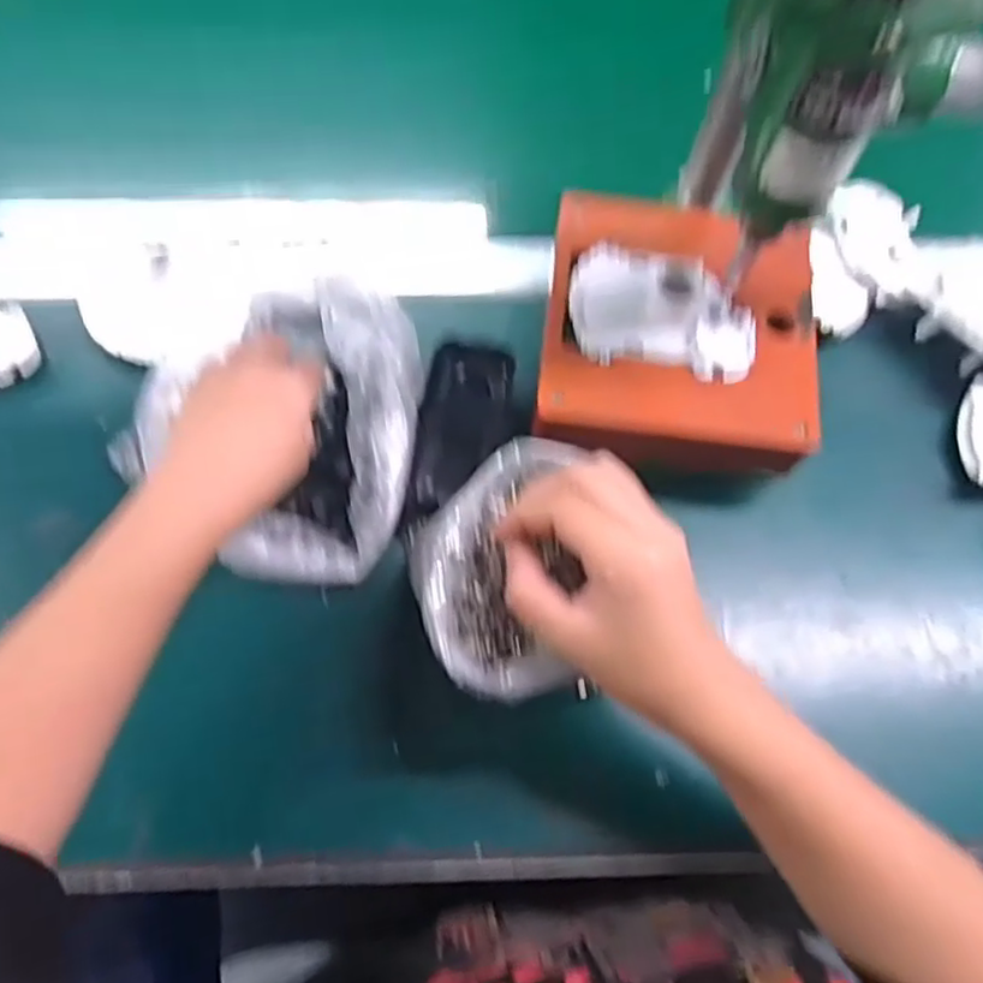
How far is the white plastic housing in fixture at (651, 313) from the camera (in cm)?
44.9
